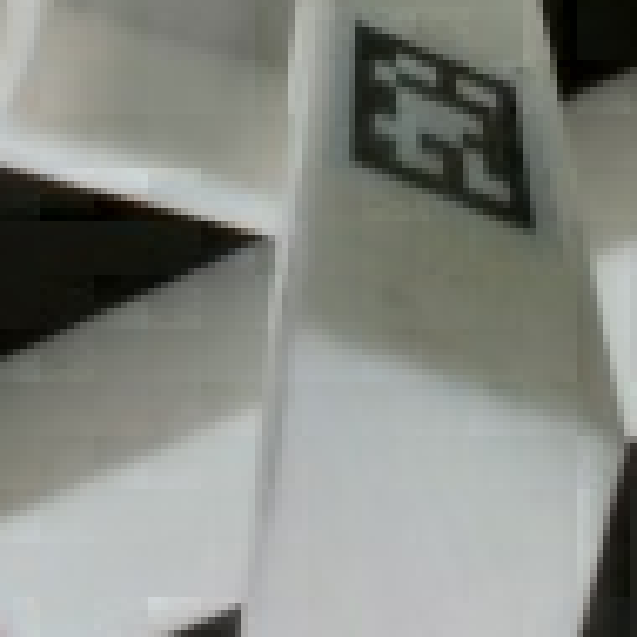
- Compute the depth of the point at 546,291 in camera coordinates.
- ~10.3 cm
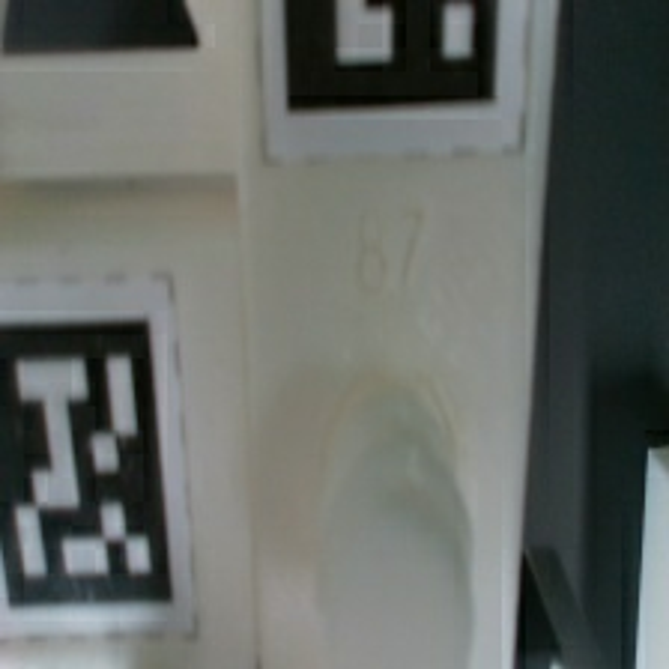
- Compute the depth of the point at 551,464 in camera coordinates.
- ~16.3 cm
